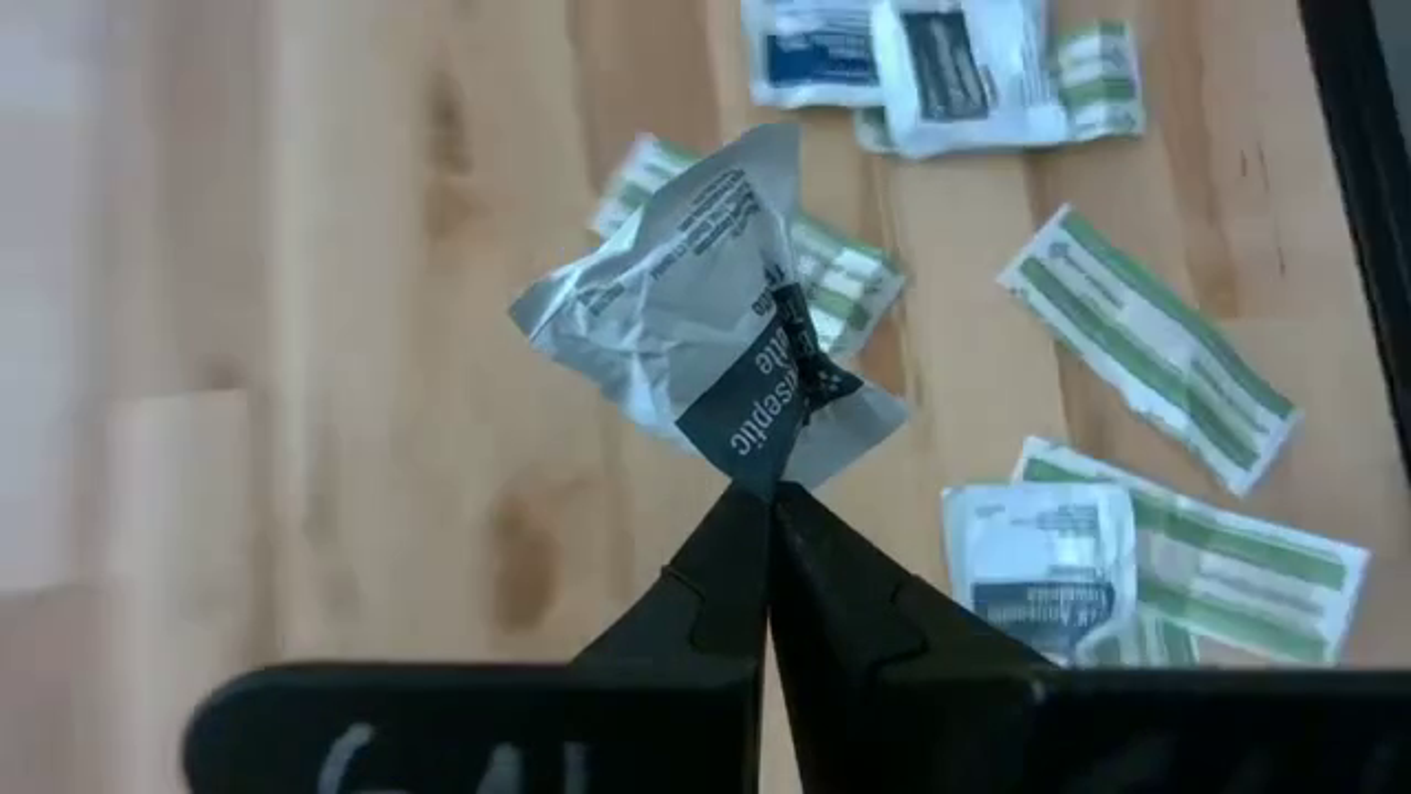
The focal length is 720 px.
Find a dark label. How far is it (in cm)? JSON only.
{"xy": [938, 34], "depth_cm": 20.8}
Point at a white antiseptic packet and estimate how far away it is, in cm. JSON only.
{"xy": [669, 316], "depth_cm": 9.5}
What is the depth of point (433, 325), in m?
0.201
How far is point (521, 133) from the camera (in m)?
0.209
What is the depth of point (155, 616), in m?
0.191
